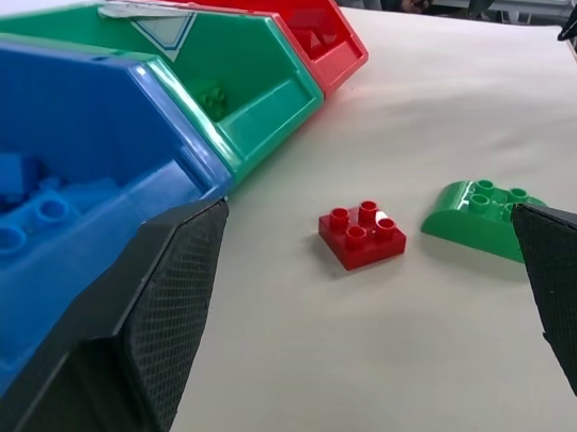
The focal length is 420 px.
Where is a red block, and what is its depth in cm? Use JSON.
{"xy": [359, 234], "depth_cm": 19.2}
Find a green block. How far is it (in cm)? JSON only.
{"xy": [468, 216], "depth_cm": 19.8}
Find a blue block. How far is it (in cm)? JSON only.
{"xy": [17, 168], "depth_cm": 18.7}
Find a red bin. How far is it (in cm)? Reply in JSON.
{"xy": [331, 50], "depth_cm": 32.6}
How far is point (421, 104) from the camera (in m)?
0.370
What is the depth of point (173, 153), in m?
0.174
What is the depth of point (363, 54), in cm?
36.4
